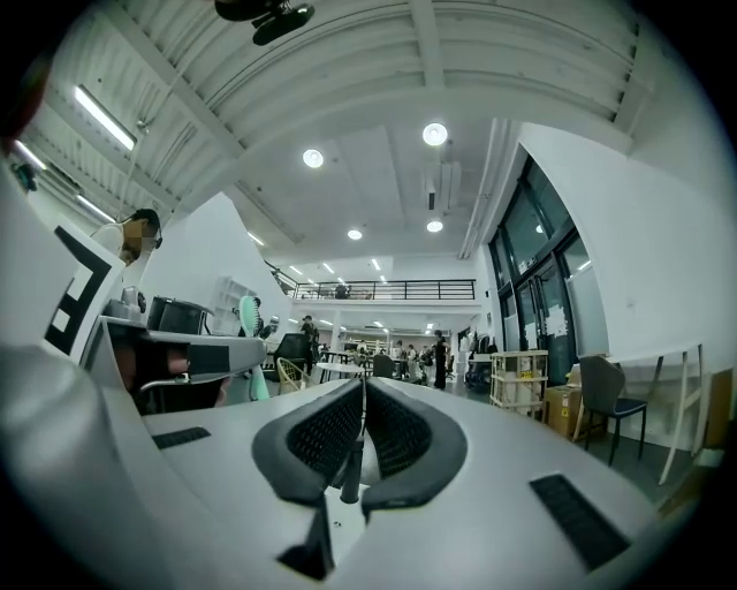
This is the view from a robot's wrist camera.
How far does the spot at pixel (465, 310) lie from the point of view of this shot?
534.3 cm
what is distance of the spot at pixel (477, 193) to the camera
418.0 cm
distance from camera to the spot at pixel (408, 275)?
658.3 cm
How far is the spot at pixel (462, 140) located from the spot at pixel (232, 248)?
576.8 cm
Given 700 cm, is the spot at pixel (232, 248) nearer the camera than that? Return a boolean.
True
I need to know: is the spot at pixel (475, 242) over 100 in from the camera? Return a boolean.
True
